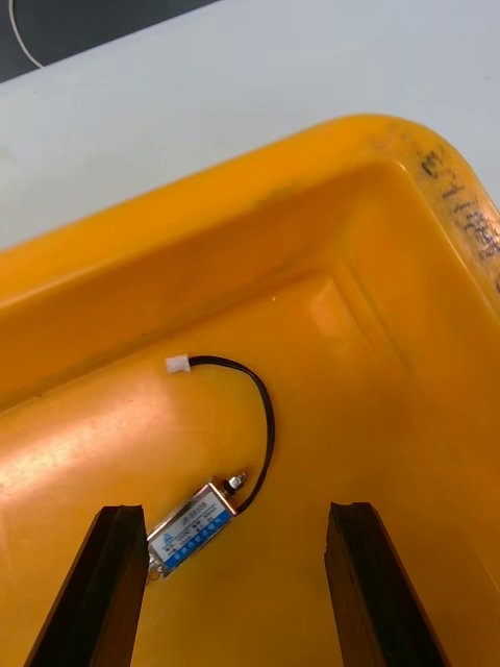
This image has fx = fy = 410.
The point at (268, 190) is 2.7 inches above the table.
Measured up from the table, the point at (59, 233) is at 2.7 inches.
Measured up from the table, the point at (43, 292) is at 2.6 inches.
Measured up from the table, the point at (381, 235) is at 1.9 inches.
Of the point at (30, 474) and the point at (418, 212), the point at (30, 474) is lower.
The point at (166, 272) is 2.1 inches above the table.
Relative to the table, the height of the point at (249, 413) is 0.0 inches.
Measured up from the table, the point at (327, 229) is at 1.6 inches.
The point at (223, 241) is 2.3 inches above the table.
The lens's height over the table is 6.2 inches.
